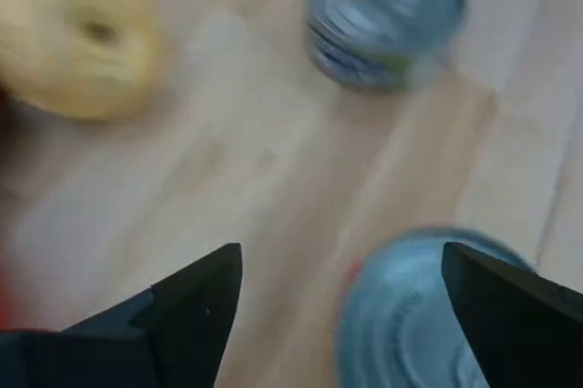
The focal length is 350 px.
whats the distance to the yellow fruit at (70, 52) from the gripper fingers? around 13.5cm
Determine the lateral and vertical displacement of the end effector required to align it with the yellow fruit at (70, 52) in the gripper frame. 10.8cm left, then 6.3cm up
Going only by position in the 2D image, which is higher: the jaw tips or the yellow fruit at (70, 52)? the yellow fruit at (70, 52)
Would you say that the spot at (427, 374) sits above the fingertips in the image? no
